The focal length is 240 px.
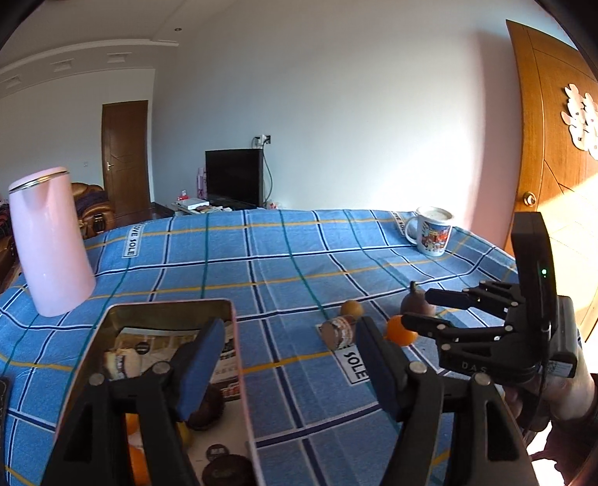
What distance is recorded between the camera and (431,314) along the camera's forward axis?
10.09 inches

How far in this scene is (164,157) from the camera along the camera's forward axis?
309.8cm

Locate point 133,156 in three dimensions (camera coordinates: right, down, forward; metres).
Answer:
(-2.859, -1.574, 3.230)

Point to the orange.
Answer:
[401, 331]

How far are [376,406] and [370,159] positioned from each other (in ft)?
4.318

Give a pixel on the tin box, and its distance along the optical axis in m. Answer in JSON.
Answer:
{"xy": [171, 308], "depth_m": 0.222}

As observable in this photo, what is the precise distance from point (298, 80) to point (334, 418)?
1.792 meters

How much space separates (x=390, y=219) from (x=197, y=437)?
588 millimetres

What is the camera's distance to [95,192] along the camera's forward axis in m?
2.410

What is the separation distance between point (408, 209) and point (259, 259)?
41.88 inches

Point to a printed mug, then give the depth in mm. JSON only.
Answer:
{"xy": [432, 230], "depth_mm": 472}

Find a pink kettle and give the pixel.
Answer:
[50,242]

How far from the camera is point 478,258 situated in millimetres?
427

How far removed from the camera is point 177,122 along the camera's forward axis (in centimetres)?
263.0

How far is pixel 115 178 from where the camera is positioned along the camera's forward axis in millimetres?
3058

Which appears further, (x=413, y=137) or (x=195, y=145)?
(x=195, y=145)

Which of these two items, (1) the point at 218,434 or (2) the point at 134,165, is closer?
(1) the point at 218,434

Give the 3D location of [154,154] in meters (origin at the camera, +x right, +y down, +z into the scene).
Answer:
(-2.473, -1.594, 3.372)

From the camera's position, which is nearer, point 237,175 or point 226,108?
point 237,175

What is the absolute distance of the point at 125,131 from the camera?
293.7cm

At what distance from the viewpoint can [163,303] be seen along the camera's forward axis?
8.53 inches
